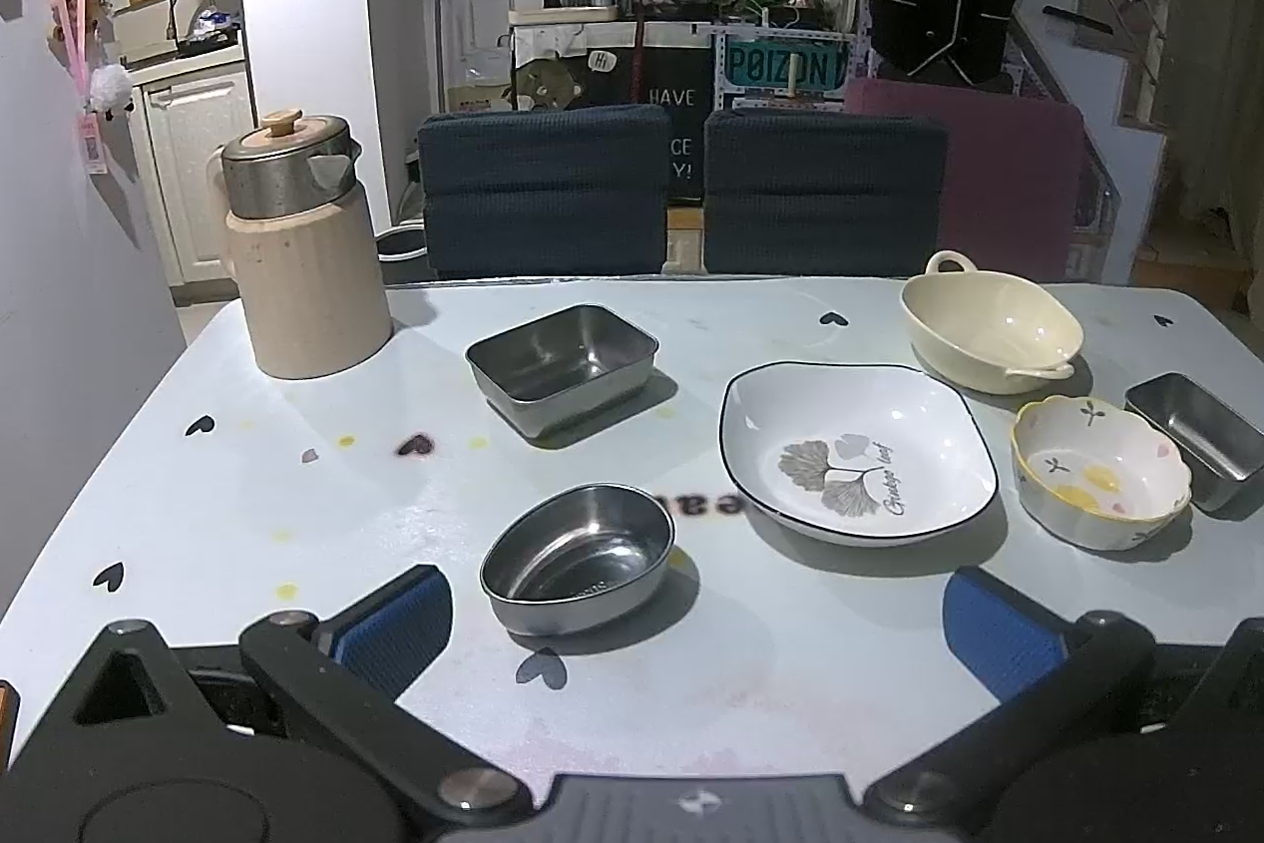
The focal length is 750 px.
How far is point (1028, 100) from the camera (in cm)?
192.0
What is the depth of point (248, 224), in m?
0.550
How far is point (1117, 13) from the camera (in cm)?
189.4
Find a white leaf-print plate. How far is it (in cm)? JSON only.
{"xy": [854, 450], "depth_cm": 56.4}
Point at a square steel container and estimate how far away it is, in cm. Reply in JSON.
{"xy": [562, 358], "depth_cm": 64.9}
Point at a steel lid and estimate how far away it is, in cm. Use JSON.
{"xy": [287, 177], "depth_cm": 54.4}
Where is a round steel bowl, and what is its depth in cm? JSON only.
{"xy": [581, 558], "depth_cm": 45.8}
